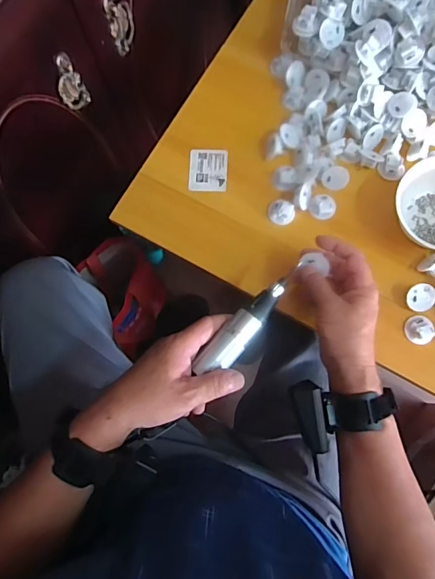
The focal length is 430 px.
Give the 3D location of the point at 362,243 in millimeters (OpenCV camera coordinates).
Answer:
(181, -57, 539)

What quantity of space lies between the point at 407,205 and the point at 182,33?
1.587 feet

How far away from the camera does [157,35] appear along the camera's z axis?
0.69 metres

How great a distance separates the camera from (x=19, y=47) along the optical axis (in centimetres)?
47.3

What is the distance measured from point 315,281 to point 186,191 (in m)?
0.21

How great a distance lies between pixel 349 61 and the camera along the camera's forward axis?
21.30 inches

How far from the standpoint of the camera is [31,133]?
560 millimetres

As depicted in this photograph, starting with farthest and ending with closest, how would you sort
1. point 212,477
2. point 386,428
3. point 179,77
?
point 179,77 > point 212,477 > point 386,428

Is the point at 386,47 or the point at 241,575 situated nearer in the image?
the point at 241,575

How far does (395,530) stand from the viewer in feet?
1.27

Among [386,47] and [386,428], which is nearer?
[386,428]

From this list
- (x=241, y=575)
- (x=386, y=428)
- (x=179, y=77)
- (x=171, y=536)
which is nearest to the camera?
(x=241, y=575)

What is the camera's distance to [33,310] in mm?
546

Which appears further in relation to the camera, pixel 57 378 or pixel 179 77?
pixel 179 77

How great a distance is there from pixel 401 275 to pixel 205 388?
28.5 cm

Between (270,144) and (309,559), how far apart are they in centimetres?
46.0

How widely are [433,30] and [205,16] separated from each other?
16.55 inches

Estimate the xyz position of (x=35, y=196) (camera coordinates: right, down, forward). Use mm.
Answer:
(-259, -132, 622)

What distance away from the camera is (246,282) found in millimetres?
534

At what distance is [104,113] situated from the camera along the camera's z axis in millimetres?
661

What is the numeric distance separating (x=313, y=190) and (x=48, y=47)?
1.164 ft

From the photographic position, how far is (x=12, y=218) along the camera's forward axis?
606 millimetres

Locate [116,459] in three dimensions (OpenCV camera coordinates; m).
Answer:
(-0.093, 0.158, 0.399)
